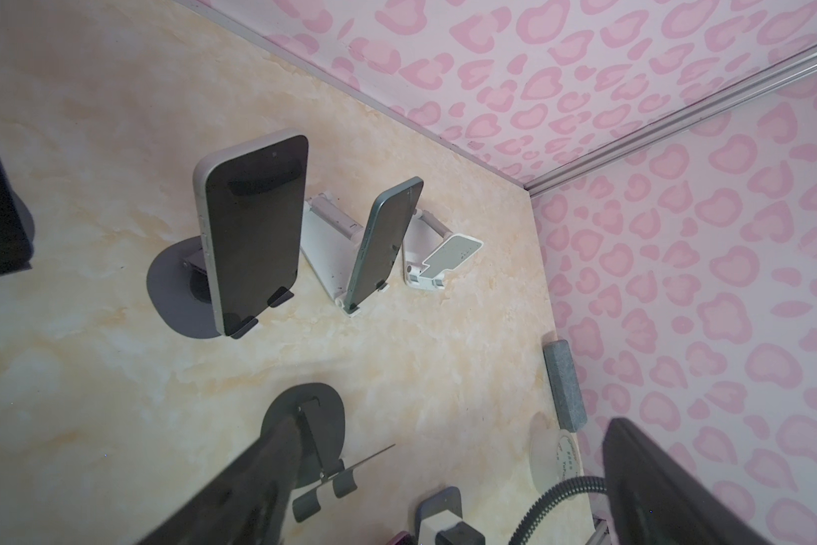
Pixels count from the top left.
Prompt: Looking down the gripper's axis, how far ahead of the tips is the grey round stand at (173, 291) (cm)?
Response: Looks like 16.6 centimetres.

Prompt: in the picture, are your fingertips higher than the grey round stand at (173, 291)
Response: No.

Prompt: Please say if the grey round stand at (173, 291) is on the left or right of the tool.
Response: Looks like left.

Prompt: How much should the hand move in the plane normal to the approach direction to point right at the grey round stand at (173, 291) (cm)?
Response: You'd move 22.8 centimetres to the left and 6.7 centimetres down.

